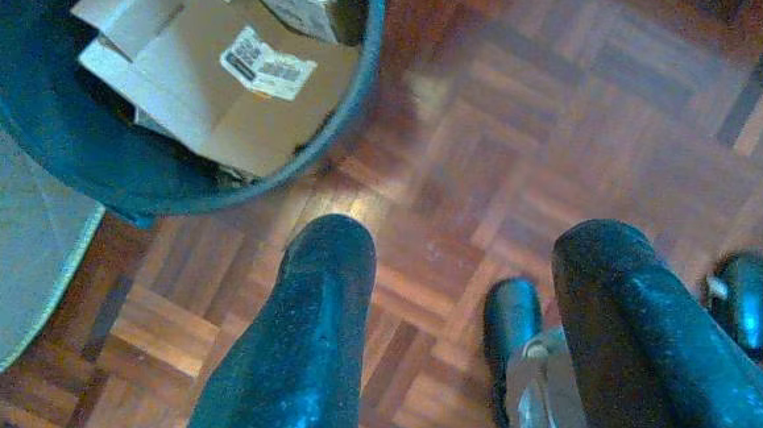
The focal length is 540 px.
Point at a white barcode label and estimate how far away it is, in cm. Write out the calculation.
Location: (265, 70)
Edge pixels: (231, 47), (302, 87)
Size in pixels = sqrt((302 - 231)**2 + (87 - 47)**2) = 81 px
Real size ~ 7.2 cm
Depth = focal length * real size / size in pixels = 540 * 7.2 / 81 = 48.0 cm
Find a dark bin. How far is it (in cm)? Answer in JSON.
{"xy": [57, 109], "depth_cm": 41.6}
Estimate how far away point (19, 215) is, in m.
0.515
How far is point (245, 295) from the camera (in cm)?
65.4
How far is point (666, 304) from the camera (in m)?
0.067
